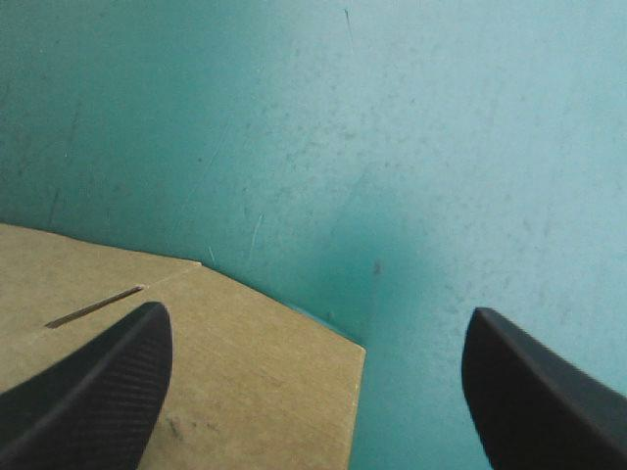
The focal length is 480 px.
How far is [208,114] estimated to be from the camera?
0.279 metres

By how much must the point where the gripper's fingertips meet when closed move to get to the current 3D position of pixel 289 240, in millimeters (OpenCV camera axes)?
(-14, -16, 151)

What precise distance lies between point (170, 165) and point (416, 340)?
0.170m

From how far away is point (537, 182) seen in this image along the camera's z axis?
25.6 centimetres

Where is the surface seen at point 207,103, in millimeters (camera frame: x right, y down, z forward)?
(-61, -63, 279)

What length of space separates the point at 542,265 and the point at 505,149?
0.064m

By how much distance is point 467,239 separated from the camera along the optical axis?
0.855ft

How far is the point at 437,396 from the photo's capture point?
0.262m

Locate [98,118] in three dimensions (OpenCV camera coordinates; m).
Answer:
(-0.126, -0.055, 0.287)

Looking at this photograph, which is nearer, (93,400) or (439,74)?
(93,400)

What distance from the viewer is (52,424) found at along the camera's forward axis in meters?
0.070

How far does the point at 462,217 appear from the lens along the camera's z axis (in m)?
0.261

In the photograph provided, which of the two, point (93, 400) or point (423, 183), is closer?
point (93, 400)

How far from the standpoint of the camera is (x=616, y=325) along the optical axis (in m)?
0.251

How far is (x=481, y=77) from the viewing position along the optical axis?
261 mm

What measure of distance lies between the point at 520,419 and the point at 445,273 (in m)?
0.172

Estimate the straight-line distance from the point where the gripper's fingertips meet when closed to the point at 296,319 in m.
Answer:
0.140

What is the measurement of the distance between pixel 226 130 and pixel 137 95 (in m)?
0.057

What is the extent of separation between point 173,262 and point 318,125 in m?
0.113

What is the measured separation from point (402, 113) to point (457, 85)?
0.032 metres

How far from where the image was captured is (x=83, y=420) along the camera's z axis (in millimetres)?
80

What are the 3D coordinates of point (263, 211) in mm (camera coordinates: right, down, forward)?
(-28, 0, 275)

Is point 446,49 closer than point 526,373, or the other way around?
point 526,373

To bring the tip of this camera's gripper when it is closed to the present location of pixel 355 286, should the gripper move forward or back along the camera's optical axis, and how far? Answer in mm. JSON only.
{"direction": "forward", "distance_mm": 146}

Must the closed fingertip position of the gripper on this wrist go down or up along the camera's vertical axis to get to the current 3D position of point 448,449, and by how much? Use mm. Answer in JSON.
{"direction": "down", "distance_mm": 95}
